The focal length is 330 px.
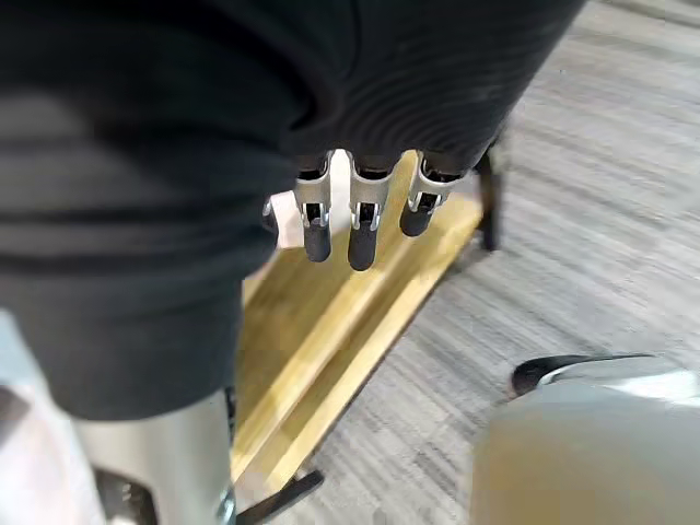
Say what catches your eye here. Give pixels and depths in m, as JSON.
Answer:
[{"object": "wooden shelf", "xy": [317, 327], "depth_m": 0.335}]

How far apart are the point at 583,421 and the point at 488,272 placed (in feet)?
1.315

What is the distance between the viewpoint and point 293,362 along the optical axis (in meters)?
0.336

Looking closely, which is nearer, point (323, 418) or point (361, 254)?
point (361, 254)

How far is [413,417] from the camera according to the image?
0.536 meters

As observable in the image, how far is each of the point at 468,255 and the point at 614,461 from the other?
1.434 feet

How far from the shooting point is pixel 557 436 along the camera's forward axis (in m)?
0.161

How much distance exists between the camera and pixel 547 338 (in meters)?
0.487

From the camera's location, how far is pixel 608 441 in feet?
0.493

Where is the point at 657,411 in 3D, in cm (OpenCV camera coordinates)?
(15.5, 6.6, 15.9)

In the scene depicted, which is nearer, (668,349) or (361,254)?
(361,254)

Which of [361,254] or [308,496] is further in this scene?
[308,496]

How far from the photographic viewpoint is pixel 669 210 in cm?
45.9

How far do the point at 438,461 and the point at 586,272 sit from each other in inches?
14.17

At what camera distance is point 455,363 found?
52.8 centimetres

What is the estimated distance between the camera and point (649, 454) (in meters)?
0.141

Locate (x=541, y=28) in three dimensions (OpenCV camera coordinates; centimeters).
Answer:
(3.1, -3.9, 5.1)

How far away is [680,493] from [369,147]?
0.584 ft
